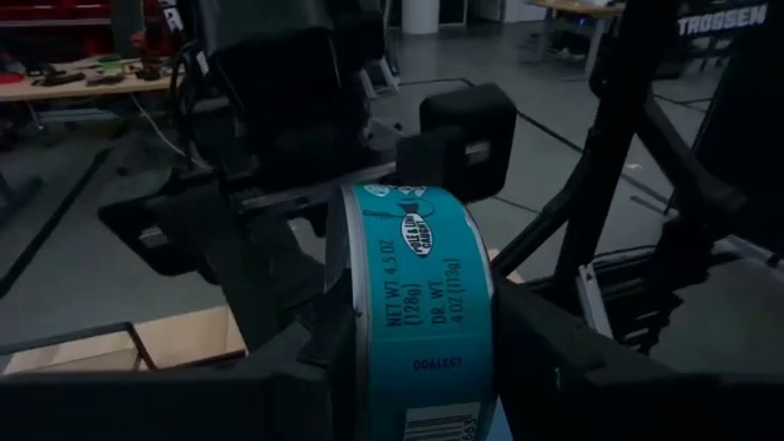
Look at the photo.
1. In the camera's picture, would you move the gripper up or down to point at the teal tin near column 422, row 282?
Up
